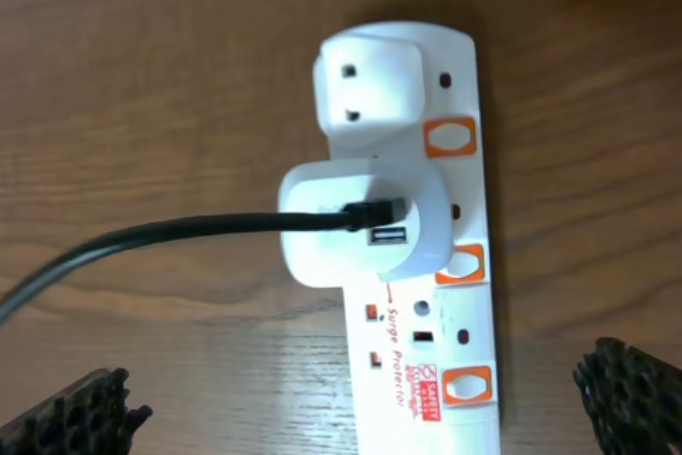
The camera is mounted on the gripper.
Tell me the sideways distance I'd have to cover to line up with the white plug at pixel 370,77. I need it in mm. right: 13 millimeters
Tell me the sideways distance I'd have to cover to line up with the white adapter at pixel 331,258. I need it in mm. left: 3 millimeters
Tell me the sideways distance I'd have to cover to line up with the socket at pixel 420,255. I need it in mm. right: 30 millimeters
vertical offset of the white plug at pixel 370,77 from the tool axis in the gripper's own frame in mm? up: 47 millimeters
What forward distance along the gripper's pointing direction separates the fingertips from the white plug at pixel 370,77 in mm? 129 millimeters
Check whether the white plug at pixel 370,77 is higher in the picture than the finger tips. yes
